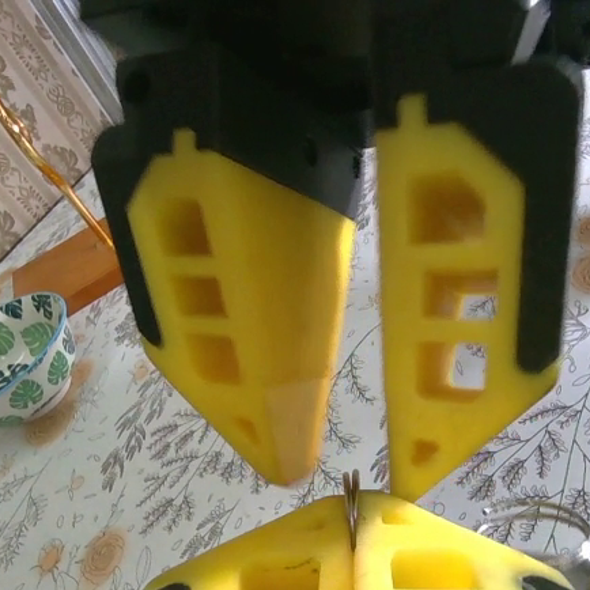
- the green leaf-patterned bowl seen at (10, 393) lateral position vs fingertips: 228 millimeters left.
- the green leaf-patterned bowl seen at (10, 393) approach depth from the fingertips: 227 millimeters.
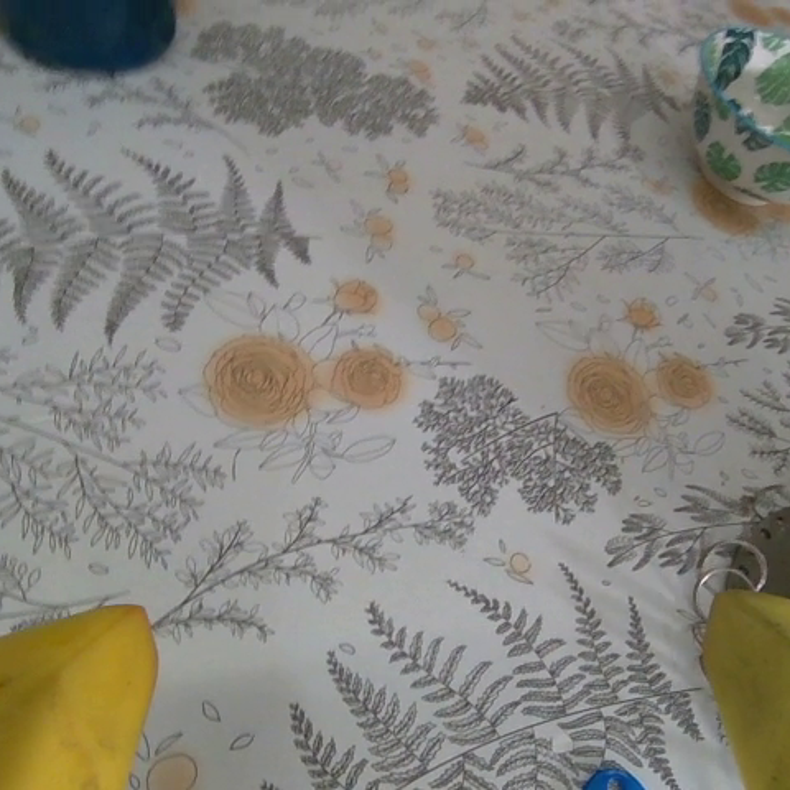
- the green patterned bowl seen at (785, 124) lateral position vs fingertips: 227 millimeters right.
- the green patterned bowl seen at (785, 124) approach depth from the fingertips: 362 millimeters.
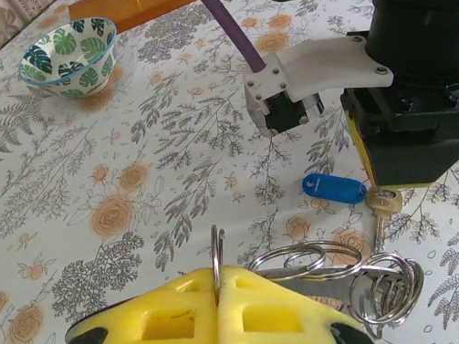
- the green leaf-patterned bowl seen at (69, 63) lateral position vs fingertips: 189 millimeters left.
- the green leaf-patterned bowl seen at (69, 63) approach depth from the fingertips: 399 millimeters.
